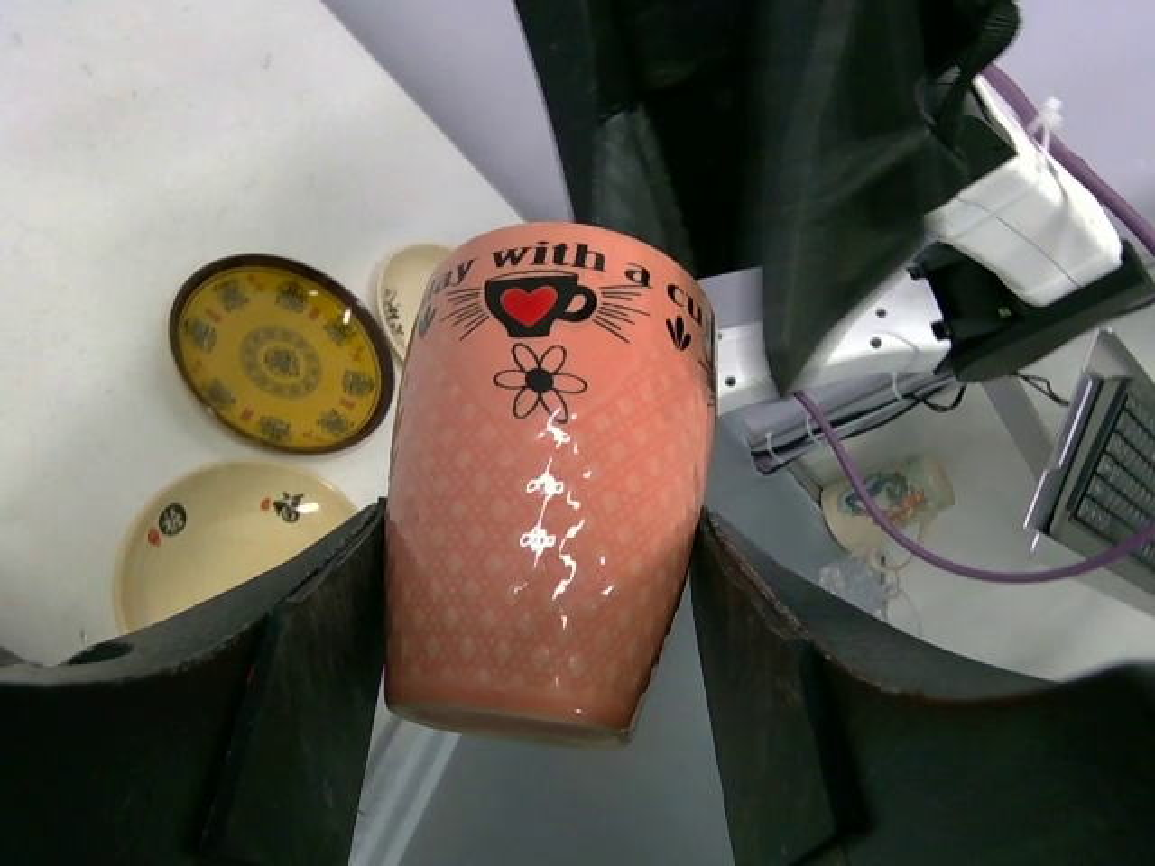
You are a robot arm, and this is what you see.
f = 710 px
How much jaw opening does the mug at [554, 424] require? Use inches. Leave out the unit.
2.2
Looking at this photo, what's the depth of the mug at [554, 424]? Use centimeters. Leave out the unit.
11.7
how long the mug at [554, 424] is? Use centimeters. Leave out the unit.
9.1
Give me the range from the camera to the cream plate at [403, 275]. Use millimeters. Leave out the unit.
582
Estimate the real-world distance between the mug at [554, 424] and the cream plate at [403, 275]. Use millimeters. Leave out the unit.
502
